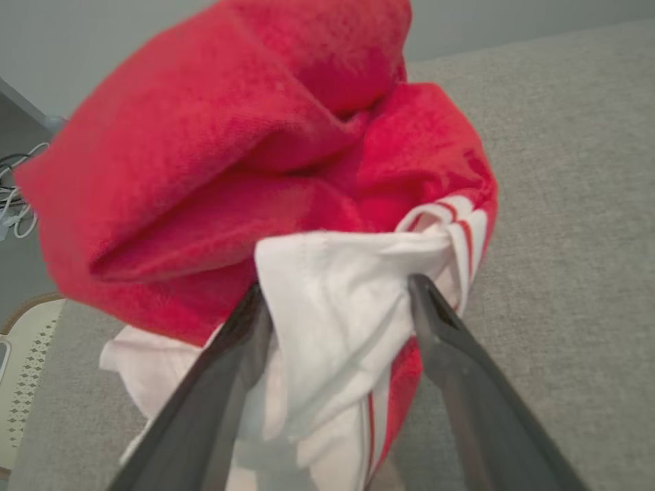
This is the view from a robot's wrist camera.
- Who is nearer to the camera, the spot at [505, 139] or the spot at [39, 75]?
- The spot at [505, 139]
- Please determine how far apart the spot at [616, 157] and the spot at [60, 382] are. I need it in centimetres. Spell it out.
- Twenty-nine centimetres
- How much more remote from the camera is the spot at [60, 382] than the spot at [537, 169]? I need it in centimetres. Spell it out.
- Three centimetres
- Estimate the camera's range to the spot at [616, 157]. I need it in centimetres. Spell it out.
- Fourteen centimetres
- Which one is more distant from the lens: the spot at [4, 399] or the spot at [449, 344]?
- The spot at [4, 399]
- Estimate how far the spot at [39, 75] lies from the spot at [505, 139] in the physical scene. I need it in centimetres. Spell it out.
- Sixty-two centimetres
